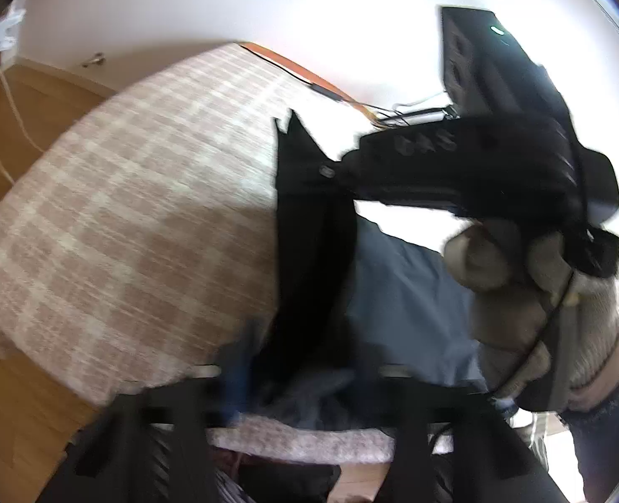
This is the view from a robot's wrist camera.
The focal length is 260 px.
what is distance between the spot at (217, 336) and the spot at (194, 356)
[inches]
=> 0.9 inches
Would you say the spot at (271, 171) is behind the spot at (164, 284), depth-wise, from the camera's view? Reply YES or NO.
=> YES
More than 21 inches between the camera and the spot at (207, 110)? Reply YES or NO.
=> NO
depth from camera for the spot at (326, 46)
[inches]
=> 16.2 inches
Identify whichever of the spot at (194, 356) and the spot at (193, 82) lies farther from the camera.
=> the spot at (193, 82)
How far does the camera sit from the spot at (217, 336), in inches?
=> 6.5 inches
